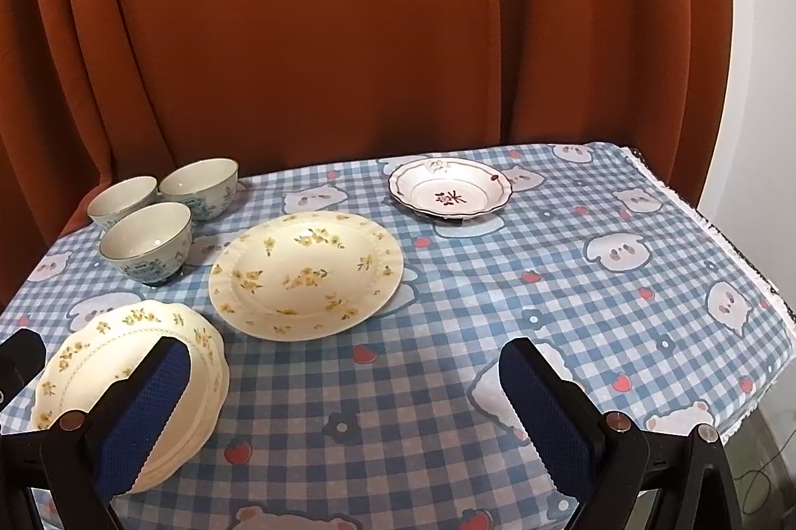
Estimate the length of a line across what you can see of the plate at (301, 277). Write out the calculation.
True size ≈ 20.3 cm
Edge pixels: (209, 292), (402, 259)
Apparent size = √((402 - 209)² + (292 - 259)²) = 196 px
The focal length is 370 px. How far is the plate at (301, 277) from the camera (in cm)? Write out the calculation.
Distance from the camera = focal length · true size / apparent size = 370 · 20.3 / 196 = 38.3 cm
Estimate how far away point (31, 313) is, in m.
0.40
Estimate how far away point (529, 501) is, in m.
0.19
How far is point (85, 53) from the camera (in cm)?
45.6
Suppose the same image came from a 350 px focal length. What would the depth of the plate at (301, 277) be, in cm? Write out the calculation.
Distance from the camera = focal length · true size / apparent size = 350 · 20.3 / 196 = 36.2 cm
